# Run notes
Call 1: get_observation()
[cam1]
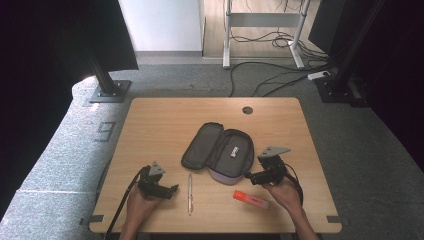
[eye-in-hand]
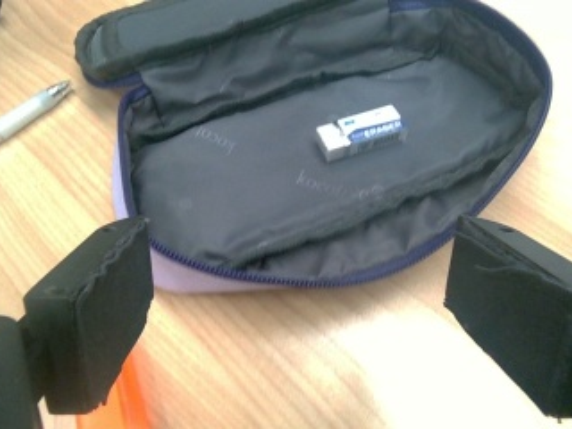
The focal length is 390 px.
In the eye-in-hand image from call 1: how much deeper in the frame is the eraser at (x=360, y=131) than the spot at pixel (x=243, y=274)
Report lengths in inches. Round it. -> 2 in.
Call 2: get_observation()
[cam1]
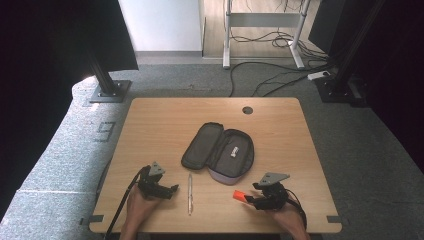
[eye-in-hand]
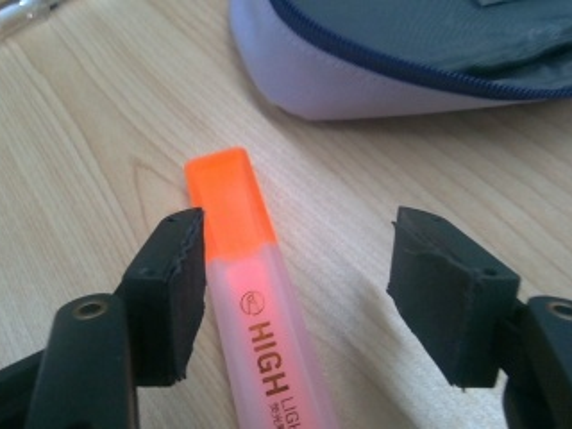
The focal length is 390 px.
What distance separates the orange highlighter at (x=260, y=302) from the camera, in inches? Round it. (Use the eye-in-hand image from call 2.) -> 4 in.
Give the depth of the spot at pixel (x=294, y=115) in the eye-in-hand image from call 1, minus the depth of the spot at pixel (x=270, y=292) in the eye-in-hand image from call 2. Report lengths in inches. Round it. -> 4 in.
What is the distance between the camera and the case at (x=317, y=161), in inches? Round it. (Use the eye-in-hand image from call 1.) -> 8 in.
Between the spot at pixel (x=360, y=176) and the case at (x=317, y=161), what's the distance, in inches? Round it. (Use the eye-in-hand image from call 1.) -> 1 in.
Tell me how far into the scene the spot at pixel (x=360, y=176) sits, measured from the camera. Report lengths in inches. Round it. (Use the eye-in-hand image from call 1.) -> 8 in.
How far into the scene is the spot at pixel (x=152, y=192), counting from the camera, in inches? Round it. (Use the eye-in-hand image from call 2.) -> 6 in.
